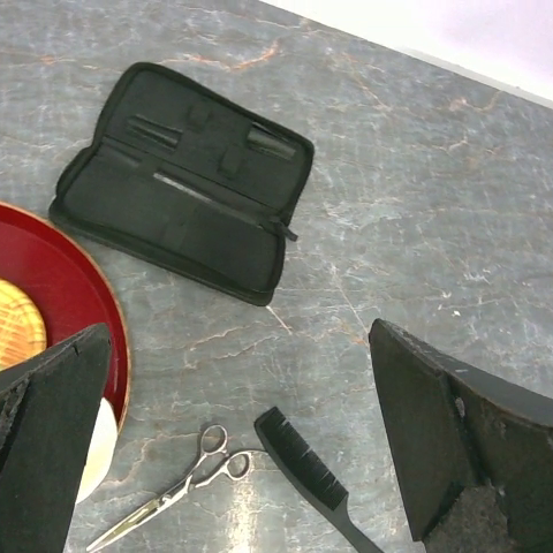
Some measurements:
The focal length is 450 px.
<question>How wide does the black case located at (188, 183) measure? No need to be exact.</question>
<answer>It measures about 22cm.</answer>
<question>From the camera, how far is the black case located at (188, 183)? No need to be exact.</question>
<answer>Maybe 46cm.</answer>
